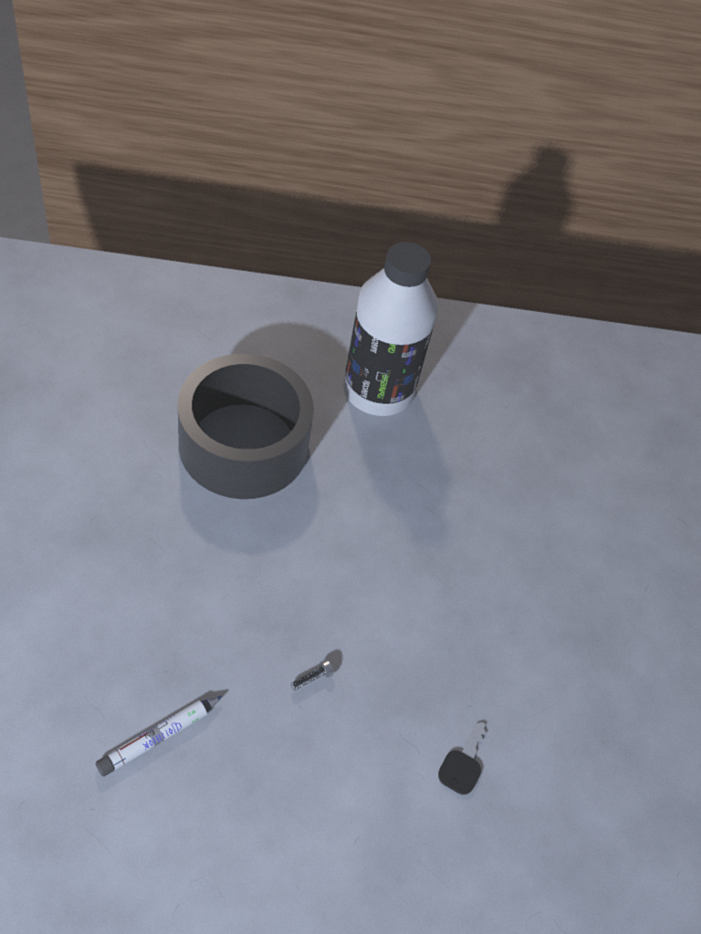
Prompt: At what distance from the camera does the pen at x=154, y=736 appear? No need to be exact. Spell it out.
Response: Sixty-two centimetres

Prompt: What's the as-the-crow-flies distance from the bottle at x=392, y=333 to the pen at x=154, y=736? No need to be exact. Spell it out.
Response: Thirty-one centimetres

Prompt: Is it the spot at x=352, y=372 or the bolt at x=314, y=675 that's closer to the camera?
Response: The bolt at x=314, y=675

Prompt: Answer this for the image: the spot at x=293, y=377 closer to the camera than the spot at x=442, y=771? Write 1 for yes and 0 for no.
Response: 0

Prompt: Can you tell me whether the spot at x=609, y=734 or the spot at x=206, y=410 is closer to the camera?
Response: The spot at x=609, y=734

Prompt: Range to the bottle at x=392, y=333? No need to be exact. Spell it out.
Response: Seventy-one centimetres

Prompt: The spot at x=359, y=288 or the spot at x=465, y=747, which one's closer?
Response: The spot at x=465, y=747

